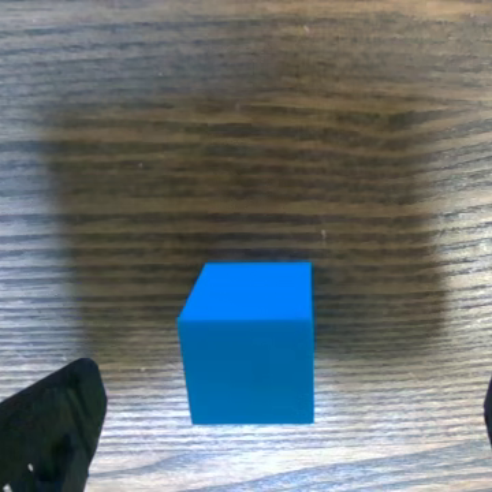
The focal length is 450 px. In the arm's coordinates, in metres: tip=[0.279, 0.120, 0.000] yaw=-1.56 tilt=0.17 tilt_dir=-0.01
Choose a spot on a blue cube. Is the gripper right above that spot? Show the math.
Blue cube: pixel (250, 340)
Spot straight below the gripper: (294, 388)
Offset right in the picture ~ -0.009 m
Offset up in the picture ~ 0.018 m
Picture right, in the arm's axes = (cos(yaw), sin(yaw)) = (cos(-1.56), sin(-1.56)) = (0.011, -1.000)
Picture up, in the arm's axes = (-sin(yaw), cos(yaw)) = (1.000, 0.011)
Move = offset right * picture right + offset up * picture up = -0.009 * (0.011, -1.000) + 0.018 * (1.000, 0.011) = (0.018, 0.009) m
New position = tip + move = (0.279, 0.120) + (0.018, 0.009) = (0.297, 0.129) m
Distance to move = sqrt(0.018**2 + 0.009**2) = 0.02012 m
Lined up (within 0.02 m)? 0.02012 >= 0.02, so no
